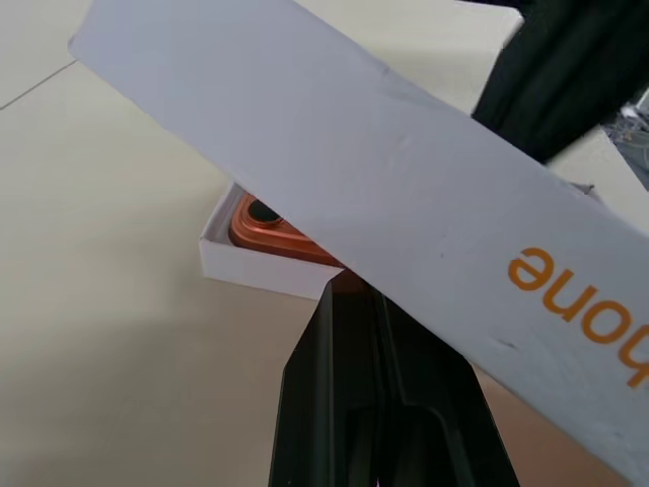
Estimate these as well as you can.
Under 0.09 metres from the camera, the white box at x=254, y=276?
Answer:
no
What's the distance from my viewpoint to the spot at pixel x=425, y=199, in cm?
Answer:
around 6.2 centimetres
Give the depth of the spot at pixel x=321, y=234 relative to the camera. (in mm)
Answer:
around 65 millimetres
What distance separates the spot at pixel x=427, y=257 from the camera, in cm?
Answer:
around 6.2 centimetres
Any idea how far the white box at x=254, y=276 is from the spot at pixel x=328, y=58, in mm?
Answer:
around 96 millimetres
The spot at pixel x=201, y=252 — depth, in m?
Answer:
around 0.143 metres
